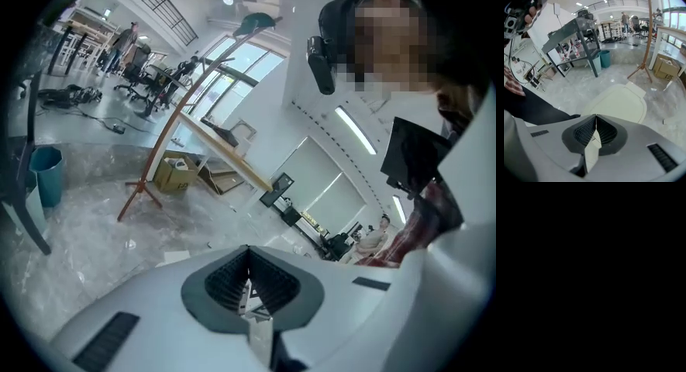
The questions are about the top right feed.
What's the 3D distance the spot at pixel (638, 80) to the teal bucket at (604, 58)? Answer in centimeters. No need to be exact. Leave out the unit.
66
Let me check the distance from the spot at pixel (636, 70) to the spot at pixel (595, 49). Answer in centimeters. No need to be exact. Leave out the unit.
79
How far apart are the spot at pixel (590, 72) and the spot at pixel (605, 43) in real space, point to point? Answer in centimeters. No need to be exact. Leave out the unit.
104
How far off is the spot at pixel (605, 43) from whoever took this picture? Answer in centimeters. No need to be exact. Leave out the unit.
120
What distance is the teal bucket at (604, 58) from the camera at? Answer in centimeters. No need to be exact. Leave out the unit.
84
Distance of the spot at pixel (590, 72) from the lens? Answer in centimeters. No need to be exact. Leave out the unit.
108
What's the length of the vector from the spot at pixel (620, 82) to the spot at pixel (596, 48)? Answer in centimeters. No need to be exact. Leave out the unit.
79
